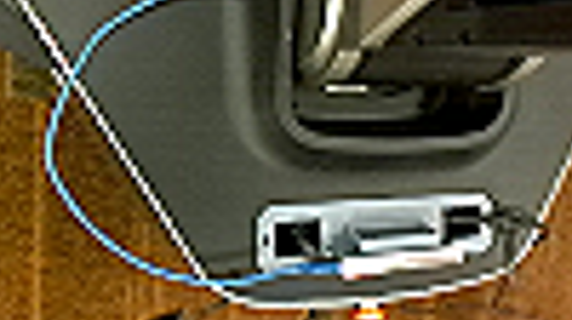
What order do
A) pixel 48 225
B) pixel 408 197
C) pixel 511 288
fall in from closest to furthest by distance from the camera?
pixel 408 197
pixel 48 225
pixel 511 288

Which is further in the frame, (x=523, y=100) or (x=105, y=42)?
(x=523, y=100)

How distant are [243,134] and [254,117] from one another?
0.02m

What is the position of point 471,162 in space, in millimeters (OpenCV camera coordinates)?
(167, 2, 478)

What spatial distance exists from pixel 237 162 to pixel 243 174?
1.0 cm

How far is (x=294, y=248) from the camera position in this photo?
41.9 centimetres

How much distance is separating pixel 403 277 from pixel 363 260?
0.229ft

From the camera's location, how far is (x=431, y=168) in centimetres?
46.2

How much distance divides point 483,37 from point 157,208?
0.830 feet

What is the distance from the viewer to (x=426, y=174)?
0.46m

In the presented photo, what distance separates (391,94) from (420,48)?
0.20 metres

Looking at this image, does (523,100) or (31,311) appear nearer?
(523,100)

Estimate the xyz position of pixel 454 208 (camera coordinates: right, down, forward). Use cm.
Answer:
(15.0, 4.2, 47.5)

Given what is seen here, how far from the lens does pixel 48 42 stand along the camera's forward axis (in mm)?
348

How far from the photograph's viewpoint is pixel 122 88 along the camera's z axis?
1.207 feet

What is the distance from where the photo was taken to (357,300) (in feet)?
1.48

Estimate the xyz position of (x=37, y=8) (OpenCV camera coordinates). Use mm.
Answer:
(-172, -105, 343)

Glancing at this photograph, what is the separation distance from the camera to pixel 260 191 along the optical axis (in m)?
0.41

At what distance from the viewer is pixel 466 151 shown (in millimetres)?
474

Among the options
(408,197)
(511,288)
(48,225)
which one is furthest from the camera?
(511,288)

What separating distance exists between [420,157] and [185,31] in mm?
227

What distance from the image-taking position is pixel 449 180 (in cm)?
47.1

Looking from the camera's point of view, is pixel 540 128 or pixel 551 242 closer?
pixel 540 128
